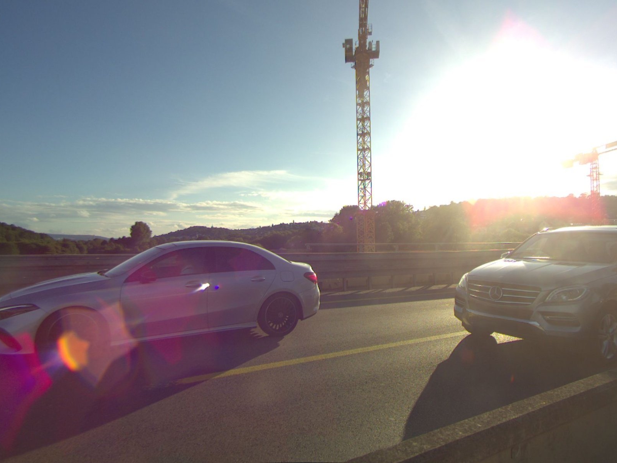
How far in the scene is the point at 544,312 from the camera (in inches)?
209

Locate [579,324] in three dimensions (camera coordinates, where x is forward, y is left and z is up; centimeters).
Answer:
(507, -362, -120)

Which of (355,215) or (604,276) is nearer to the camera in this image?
(604,276)

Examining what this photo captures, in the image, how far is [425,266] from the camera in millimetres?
13508

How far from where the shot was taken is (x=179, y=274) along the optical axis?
525 cm

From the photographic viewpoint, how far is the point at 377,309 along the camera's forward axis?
26.0 feet

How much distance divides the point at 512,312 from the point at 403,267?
7.22 metres

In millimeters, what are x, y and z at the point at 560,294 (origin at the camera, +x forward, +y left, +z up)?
(5270, -3500, -849)

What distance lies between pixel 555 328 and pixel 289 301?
3.85m

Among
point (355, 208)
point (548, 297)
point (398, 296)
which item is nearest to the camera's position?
point (548, 297)

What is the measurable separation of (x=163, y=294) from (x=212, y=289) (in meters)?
0.65

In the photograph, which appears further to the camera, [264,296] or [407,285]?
[407,285]

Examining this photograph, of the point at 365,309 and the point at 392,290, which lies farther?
the point at 392,290

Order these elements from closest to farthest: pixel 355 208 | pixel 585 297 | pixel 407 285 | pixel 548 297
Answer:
pixel 585 297
pixel 548 297
pixel 407 285
pixel 355 208

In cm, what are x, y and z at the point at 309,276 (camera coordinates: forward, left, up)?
(616, -2, -70)

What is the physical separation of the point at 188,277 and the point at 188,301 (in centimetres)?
32

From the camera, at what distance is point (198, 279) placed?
5.31 m

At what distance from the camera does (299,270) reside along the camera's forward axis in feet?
19.9

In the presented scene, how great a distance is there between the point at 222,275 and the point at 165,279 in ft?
2.56

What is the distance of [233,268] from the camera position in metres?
5.85

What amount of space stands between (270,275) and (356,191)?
5933 cm

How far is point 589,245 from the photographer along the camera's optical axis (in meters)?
7.29

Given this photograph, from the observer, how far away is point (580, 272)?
17.3 ft
